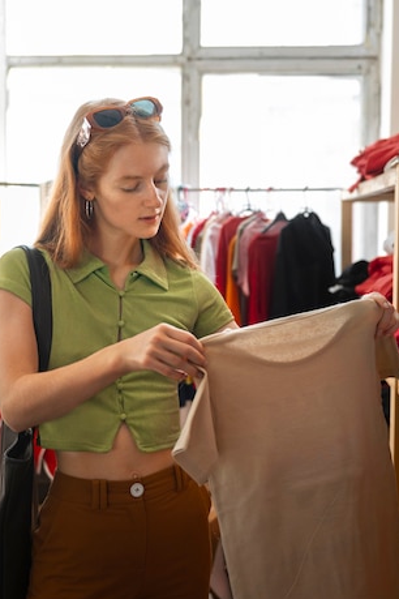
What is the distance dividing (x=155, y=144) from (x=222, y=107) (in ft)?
9.34

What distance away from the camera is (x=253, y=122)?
412 cm

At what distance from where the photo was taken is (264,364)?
130cm

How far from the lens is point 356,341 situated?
1.34 metres

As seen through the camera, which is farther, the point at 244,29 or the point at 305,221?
the point at 244,29

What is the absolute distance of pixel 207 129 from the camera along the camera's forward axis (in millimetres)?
4125

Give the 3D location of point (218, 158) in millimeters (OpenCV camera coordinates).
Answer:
(116, -863, 4130)

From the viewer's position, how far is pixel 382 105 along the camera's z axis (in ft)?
13.1

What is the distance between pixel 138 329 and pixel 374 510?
0.59m

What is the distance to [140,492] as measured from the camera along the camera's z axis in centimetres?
132

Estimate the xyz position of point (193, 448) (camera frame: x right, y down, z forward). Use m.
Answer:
(-0.01, 0.26, 1.20)

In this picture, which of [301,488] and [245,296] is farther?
[245,296]

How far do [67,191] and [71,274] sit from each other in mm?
187

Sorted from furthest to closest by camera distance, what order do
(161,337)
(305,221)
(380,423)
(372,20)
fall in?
1. (372,20)
2. (305,221)
3. (380,423)
4. (161,337)

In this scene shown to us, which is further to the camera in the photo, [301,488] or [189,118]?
[189,118]

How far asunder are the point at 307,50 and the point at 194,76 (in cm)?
69

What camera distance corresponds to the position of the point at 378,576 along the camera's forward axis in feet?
4.46

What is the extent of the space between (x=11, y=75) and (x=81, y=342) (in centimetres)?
332

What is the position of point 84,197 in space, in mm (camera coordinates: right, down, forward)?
(-248, -219, 1455)

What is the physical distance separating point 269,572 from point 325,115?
3.31 m

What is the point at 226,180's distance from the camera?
4140mm

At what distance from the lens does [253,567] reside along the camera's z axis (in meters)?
1.29

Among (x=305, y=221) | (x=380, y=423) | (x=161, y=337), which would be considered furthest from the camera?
(x=305, y=221)
